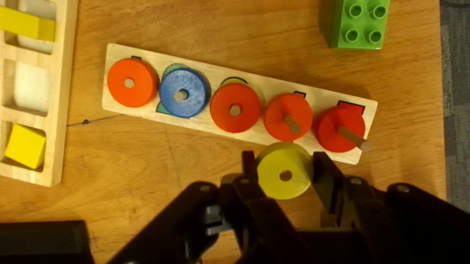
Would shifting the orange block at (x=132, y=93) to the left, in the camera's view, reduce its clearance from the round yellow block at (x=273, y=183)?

No.

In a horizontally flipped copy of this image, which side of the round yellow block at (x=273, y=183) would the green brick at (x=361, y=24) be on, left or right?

Left.

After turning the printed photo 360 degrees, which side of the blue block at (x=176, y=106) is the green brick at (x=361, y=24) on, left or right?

Right.

